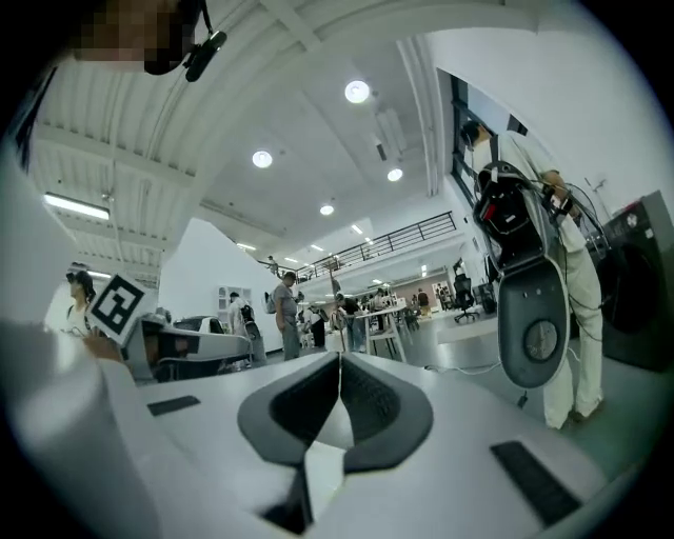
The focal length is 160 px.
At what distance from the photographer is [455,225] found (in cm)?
461.6

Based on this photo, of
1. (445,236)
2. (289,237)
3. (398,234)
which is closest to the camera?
(445,236)

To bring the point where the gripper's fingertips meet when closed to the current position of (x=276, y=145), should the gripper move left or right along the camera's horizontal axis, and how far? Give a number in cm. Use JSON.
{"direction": "left", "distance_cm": 173.0}

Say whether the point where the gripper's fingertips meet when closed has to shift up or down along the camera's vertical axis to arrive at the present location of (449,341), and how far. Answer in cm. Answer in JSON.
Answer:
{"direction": "down", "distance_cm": 104.8}

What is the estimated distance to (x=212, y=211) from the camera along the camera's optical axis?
4982mm

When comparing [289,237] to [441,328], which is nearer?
[441,328]

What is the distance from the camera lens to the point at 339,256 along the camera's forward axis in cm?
694.5

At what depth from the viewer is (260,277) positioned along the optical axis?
4.209m

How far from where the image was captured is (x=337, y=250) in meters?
7.131

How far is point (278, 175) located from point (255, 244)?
4272mm

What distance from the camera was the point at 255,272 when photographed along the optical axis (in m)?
4.092

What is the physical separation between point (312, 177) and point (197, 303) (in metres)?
4.691

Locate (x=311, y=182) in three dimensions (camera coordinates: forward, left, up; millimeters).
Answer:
(4837, 977, 2964)

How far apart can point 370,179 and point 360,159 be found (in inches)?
33.64

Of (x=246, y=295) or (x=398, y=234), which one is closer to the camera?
(x=246, y=295)

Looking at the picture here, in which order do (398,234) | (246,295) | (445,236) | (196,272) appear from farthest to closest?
(398,234), (445,236), (246,295), (196,272)

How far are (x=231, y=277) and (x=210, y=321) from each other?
218.7 centimetres

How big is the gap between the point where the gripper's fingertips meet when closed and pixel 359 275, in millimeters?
6143

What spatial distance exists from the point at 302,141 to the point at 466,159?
4254 mm

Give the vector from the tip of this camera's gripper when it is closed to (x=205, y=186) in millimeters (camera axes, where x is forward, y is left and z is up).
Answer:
(1166, 1427, 957)

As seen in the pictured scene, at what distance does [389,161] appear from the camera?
13.769ft

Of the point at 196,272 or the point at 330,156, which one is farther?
the point at 330,156

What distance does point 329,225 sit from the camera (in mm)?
6913

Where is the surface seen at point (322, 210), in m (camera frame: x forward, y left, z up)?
(5.628, 0.658, 2.280)

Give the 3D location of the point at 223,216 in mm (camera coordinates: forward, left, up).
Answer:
(5382, 4710, 2235)

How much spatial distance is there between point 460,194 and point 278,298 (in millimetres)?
5421

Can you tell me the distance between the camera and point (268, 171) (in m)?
4.163
